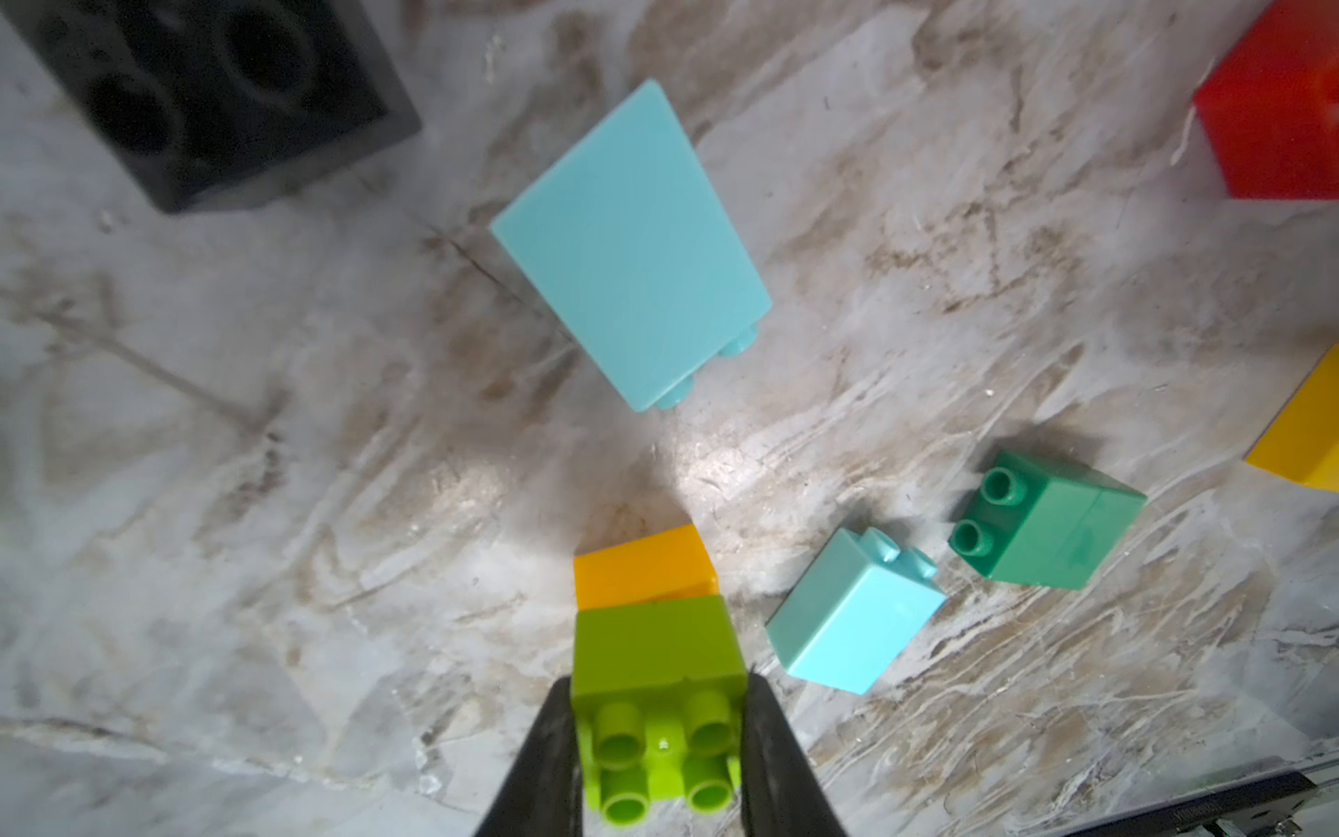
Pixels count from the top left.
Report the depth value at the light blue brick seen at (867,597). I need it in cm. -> 12.4 centimeters.
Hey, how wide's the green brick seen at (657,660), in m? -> 0.030 meters.
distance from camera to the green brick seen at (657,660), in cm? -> 8.6 centimeters.
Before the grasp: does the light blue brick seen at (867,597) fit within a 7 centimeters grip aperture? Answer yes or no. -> Yes.
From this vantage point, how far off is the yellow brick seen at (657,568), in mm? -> 109 millimeters.
